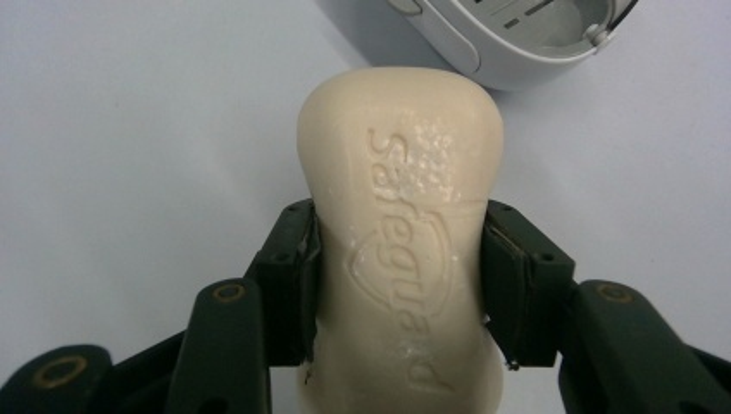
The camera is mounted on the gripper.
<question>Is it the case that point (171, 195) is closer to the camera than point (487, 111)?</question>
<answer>no</answer>
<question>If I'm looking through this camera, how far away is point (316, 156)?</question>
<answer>0.082 meters</answer>
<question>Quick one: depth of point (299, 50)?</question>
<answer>0.185 meters</answer>
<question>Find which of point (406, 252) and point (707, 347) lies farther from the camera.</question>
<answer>point (707, 347)</answer>
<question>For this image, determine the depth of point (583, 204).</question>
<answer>0.179 meters</answer>
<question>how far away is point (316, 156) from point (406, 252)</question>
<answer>0.028 meters</answer>
